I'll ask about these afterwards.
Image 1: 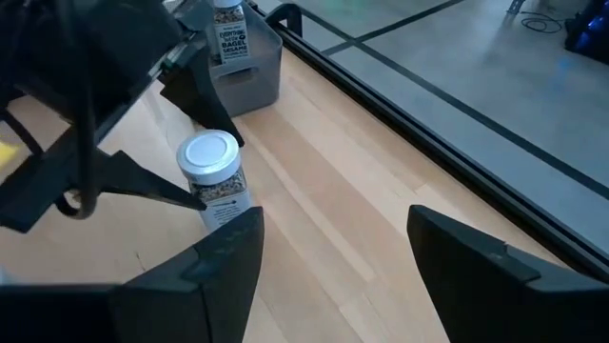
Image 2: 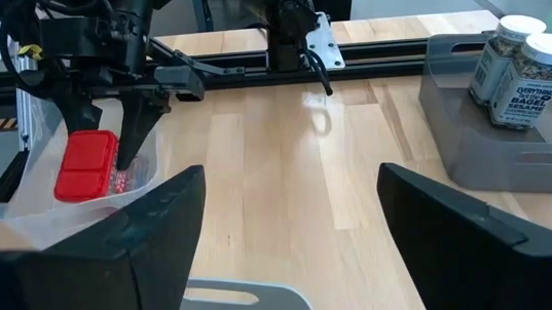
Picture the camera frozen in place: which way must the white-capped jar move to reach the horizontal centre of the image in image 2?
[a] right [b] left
b

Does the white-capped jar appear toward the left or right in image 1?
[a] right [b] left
b

